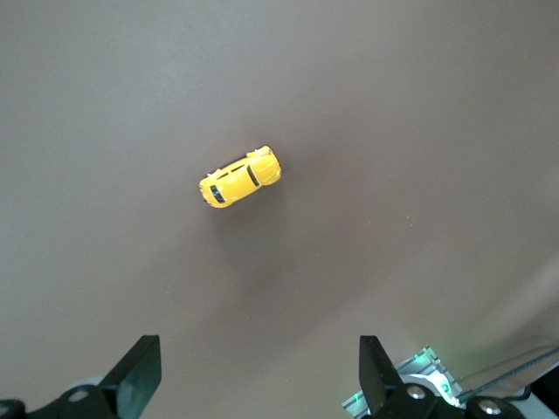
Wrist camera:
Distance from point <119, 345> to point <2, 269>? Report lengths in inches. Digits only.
7.3
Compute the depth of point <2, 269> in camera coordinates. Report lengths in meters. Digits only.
0.434
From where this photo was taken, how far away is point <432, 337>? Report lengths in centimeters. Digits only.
60.7
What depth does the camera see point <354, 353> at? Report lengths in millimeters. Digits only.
587
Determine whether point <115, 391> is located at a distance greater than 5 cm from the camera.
Yes.
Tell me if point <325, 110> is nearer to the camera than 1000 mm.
Yes.
